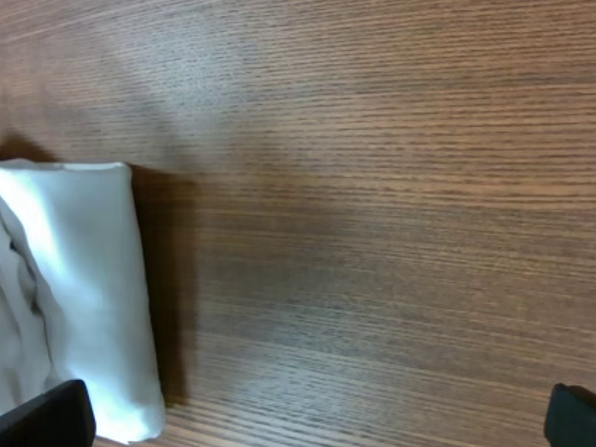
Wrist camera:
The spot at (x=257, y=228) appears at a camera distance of 258 mm.
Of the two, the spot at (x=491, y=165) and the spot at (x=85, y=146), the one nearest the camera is the spot at (x=491, y=165).
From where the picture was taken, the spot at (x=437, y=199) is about 214 mm away.
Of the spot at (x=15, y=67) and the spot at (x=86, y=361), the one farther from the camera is the spot at (x=15, y=67).
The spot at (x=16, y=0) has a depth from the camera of 308 mm.
